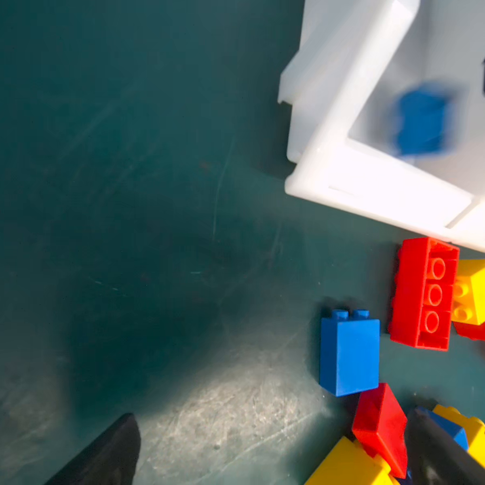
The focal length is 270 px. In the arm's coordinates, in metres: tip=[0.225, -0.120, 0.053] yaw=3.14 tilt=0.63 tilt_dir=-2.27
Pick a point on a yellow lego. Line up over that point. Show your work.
Yellow lego: pixel (479, 287)
Spot straight below the gripper: (230, 371)
Error right in the image ≈ 0.162 m
Error up in the image ≈ 0.034 m
Image right, in the arm's axes = (cos(yaw), sin(yaw)) = (cos(3.14), sin(3.14)) = (-1.000, 0.002)
Image up, in the arm's axes = (-sin(yaw), cos(yaw)) = (-0.002, -1.000)
Move = error right · image right + error up · image up = 0.162 · (-1.000, 0.002) + 0.034 · (-0.002, -1.000) = (-0.162, -0.034) m
New position = tip + move = (0.225, -0.120) + (-0.162, -0.034) = (0.063, -0.154) m
Length of the move = √((-0.162)² + (-0.034)²) = 0.166 m
Lined up before the move (within 0.02 m)? 0.166 ≥ 0.02, so no
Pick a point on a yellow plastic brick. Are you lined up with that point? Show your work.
Yellow plastic brick: pixel (347, 467)
Spot straight below the gripper: (230, 371)
Error right in the image ≈ 0.062 m
Error up in the image ≈ -0.056 m
Image right, in the arm's axes = (cos(yaw), sin(yaw)) = (cos(3.14), sin(3.14)) = (-1.000, 0.002)
Image up, in the arm's axes = (-sin(yaw), cos(yaw)) = (-0.002, -1.000)
Move = error right · image right + error up · image up = 0.062 · (-1.000, 0.002) + (-0.056) · (-0.002, -1.000) = (-0.062, 0.056) m
New position = tip + move = (0.225, -0.120) + (-0.062, 0.056) = (0.163, -0.064) m
Length of the move = √((-0.062)² + 0.056²) = 0.084 m
Lined up (within 0.02 m)? 0.084 ≥ 0.02, so no
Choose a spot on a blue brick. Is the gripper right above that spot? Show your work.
Blue brick: pixel (350, 336)
Spot straight below the gripper: (230, 371)
Error right in the image ≈ 0.063 m
Error up in the image ≈ 0.012 m
Image right, in the arm's axes = (cos(yaw), sin(yaw)) = (cos(3.14), sin(3.14)) = (-1.000, 0.002)
Image up, in the arm's axes = (-sin(yaw), cos(yaw)) = (-0.002, -1.000)
Move = error right · image right + error up · image up = 0.063 · (-1.000, 0.002) + 0.012 · (-0.002, -1.000) = (-0.063, -0.012) m
New position = tip + move = (0.225, -0.120) + (-0.063, -0.012) = (0.162, -0.132) m
Length of the move = √((-0.063)² + (-0.012)²) = 0.064 m
Lined up (within 0.02 m)? 0.064 ≥ 0.02, so no
